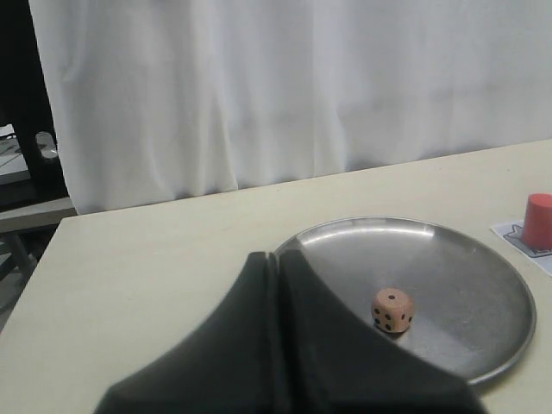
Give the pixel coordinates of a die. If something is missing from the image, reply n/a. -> column 392, row 311
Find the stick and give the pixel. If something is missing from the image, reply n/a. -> n/a
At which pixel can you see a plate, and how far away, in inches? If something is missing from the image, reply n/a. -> column 466, row 285, 16.6 inches
